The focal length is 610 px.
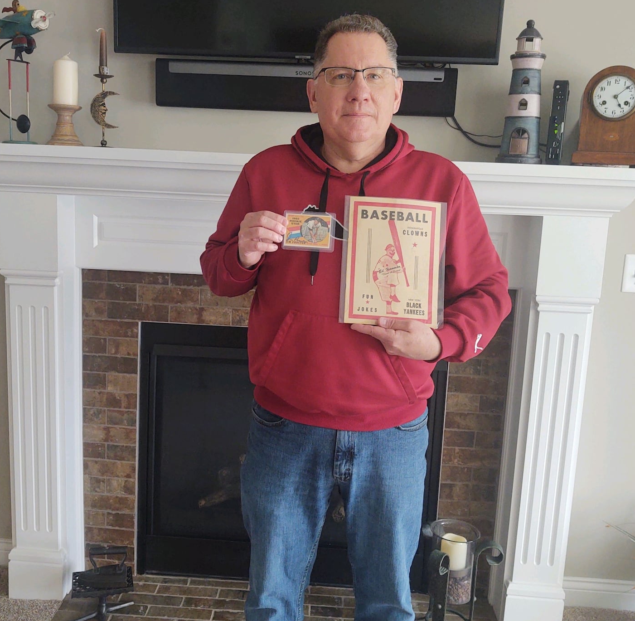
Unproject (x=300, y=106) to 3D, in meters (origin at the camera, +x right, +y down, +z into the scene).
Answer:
(-0.05, -0.57, 1.71)

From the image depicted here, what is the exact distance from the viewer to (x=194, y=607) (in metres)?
1.86

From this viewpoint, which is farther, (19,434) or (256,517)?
(19,434)

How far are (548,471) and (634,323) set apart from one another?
19.8 inches

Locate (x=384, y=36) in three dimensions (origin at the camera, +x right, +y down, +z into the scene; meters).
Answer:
(0.12, -0.49, 1.10)

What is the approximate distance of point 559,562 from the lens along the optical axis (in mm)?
1813

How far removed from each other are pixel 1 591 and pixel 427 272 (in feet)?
5.60

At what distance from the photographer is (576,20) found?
1661 millimetres

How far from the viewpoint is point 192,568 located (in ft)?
6.57

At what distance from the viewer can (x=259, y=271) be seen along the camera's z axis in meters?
1.18

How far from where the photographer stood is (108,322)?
187cm

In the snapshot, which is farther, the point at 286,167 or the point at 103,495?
the point at 103,495

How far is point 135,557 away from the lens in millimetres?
1986

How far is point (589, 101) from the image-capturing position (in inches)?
62.3

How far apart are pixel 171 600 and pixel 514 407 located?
1.19m

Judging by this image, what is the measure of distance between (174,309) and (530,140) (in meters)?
1.11

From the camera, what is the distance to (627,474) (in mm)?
1891

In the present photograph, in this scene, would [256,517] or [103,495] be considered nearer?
[256,517]

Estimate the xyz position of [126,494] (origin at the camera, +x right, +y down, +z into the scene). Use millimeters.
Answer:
(-603, 582, 1949)

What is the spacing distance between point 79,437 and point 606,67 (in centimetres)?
187

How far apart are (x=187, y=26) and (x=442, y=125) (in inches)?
29.8
